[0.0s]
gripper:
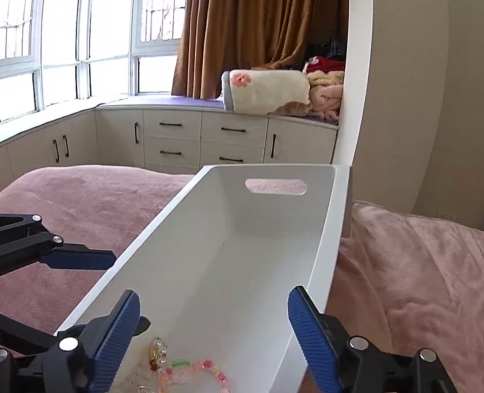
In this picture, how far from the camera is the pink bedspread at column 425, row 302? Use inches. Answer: About 11.2 inches from the camera.
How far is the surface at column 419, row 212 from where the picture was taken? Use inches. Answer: Looks like 45.0 inches.
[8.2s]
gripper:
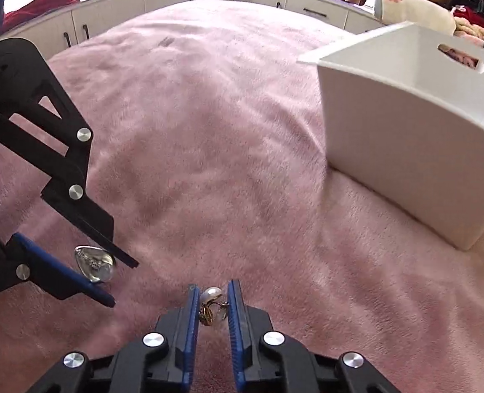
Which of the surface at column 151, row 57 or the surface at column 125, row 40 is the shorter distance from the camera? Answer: The surface at column 151, row 57 is the nearer one.
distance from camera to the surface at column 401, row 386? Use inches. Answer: Somewhere near 3.4 inches.
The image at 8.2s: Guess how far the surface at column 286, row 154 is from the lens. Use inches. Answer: 7.9 inches, roughly.
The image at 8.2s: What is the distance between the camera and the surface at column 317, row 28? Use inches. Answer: Maybe 16.3 inches.
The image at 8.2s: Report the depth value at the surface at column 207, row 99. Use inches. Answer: 9.4 inches from the camera.
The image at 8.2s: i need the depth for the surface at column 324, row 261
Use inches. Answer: Its depth is about 5.7 inches.
